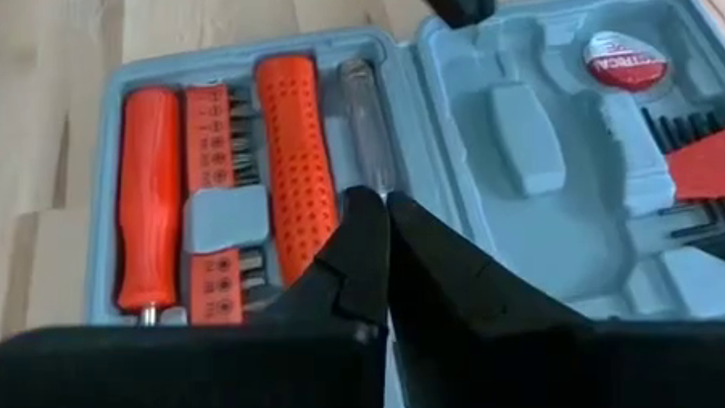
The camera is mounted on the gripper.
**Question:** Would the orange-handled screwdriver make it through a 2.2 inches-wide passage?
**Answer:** Yes

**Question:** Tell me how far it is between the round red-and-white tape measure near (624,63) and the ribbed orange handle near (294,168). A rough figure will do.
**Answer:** 6 inches

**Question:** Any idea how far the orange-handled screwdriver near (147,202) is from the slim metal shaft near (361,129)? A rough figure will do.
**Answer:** 3 inches

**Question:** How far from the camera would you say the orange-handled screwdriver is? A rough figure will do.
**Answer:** 7 inches

